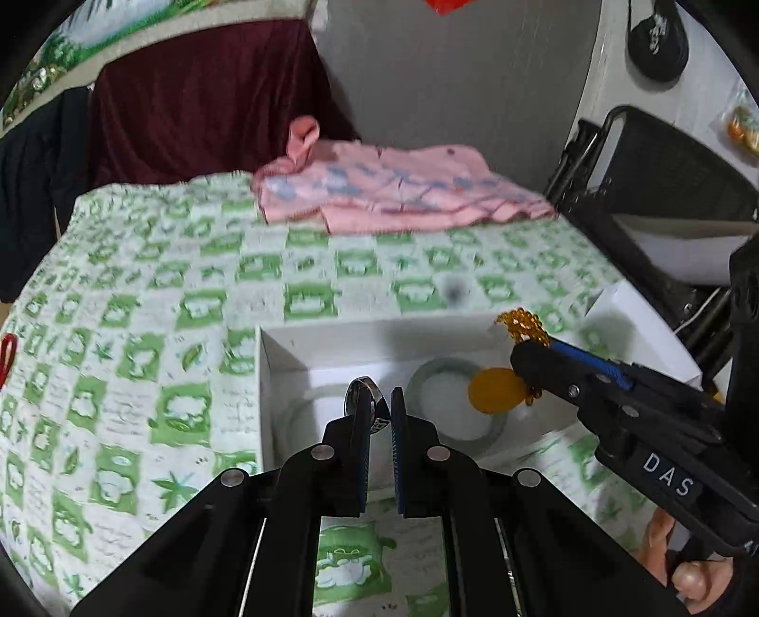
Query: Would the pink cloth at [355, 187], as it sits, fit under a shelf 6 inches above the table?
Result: Yep.
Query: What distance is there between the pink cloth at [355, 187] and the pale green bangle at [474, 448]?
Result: ~13.5 inches
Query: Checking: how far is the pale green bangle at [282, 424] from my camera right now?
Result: Close to 6.2 inches.
